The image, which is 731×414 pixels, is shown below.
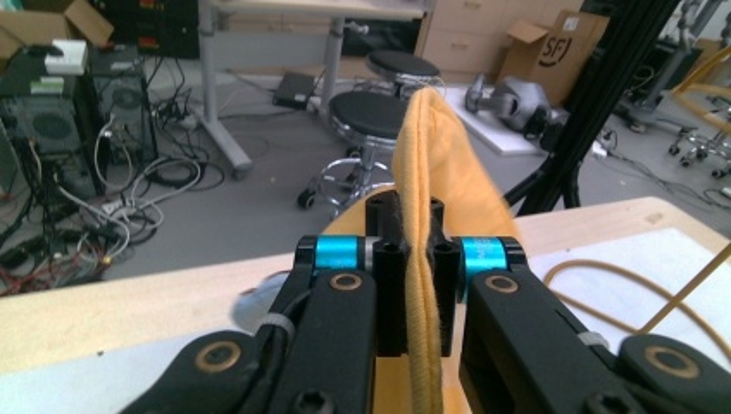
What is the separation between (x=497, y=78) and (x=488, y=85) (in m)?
0.150

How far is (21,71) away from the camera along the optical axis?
3.498ft

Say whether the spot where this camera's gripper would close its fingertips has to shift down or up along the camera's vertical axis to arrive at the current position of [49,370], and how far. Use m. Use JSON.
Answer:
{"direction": "down", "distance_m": 0.083}

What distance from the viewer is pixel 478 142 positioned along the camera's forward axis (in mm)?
2138

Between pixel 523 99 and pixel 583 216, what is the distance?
6.208 feet

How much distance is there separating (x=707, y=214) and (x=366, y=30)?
219.2cm

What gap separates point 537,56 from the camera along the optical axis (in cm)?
253.4

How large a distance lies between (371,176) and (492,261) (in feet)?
4.447

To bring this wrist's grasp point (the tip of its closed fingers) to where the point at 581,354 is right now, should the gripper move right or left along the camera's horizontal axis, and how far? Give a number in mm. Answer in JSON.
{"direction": "right", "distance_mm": 22}

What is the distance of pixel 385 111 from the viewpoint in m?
1.154

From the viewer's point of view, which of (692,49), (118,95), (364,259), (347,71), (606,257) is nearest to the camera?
(364,259)

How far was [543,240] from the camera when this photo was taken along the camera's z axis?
421mm

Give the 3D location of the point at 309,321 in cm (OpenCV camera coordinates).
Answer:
(-0.9, 1.9, 6.2)

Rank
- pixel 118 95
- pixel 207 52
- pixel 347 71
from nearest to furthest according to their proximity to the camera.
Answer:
pixel 118 95, pixel 207 52, pixel 347 71

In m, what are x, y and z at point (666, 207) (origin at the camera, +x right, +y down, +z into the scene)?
(0.442, 0.002, 0.546)

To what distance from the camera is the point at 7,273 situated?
97.3 cm

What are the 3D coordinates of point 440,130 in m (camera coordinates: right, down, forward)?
(0.033, -0.034, 0.167)

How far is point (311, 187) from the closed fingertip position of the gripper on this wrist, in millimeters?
1354

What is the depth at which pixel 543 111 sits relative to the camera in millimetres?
2158

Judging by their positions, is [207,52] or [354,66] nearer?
[207,52]

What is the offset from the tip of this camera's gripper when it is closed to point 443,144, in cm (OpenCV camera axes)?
(2.6, -3.6, 5.5)

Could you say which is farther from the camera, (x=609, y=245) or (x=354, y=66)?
(x=354, y=66)

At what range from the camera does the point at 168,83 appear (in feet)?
6.563

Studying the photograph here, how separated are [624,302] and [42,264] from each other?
1.306 m

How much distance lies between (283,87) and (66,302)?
6.732 feet

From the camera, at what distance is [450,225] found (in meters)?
0.177

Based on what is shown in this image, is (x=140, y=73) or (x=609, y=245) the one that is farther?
(x=140, y=73)
